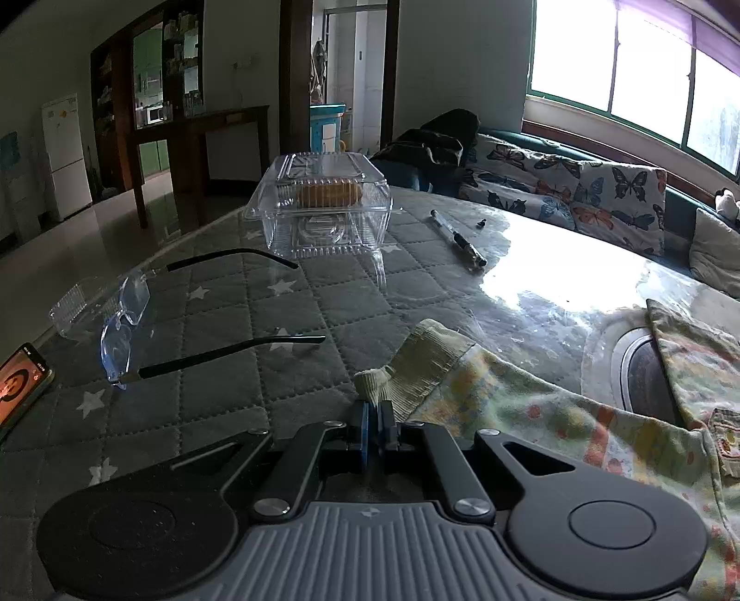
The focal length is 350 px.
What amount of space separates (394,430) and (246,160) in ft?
9.235

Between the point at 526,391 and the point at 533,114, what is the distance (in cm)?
257.7

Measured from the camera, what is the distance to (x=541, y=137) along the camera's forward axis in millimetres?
1714

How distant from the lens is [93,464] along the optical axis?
5.55 inches

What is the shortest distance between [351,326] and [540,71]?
280.6 centimetres

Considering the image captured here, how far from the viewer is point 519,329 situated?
0.257m

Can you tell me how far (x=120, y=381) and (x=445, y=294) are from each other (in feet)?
0.844

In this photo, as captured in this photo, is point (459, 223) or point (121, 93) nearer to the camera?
point (459, 223)

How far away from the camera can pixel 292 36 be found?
171.5cm

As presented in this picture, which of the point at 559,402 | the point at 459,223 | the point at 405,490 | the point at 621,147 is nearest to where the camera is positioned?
the point at 405,490

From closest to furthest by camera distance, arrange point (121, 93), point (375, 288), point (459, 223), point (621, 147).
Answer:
1. point (375, 288)
2. point (459, 223)
3. point (621, 147)
4. point (121, 93)

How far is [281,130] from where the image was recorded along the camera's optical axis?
2176mm

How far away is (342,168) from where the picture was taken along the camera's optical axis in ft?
1.140

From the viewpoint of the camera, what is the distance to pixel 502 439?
3.53 inches

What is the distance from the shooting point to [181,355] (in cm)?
21.8

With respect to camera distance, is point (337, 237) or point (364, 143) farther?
point (364, 143)

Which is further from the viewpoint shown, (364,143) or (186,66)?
(364,143)

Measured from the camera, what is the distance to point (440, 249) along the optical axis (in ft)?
1.183

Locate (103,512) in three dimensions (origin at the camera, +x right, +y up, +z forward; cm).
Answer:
(-5.4, -3.7, 4.6)

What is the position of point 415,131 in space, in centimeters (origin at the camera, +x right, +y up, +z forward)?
(19.2, 87.1, 135.9)

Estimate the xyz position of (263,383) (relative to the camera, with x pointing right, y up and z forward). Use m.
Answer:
(-0.067, -0.035, 0.203)

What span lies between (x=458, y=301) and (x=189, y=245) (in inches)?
11.78

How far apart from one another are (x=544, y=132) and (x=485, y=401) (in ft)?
7.274
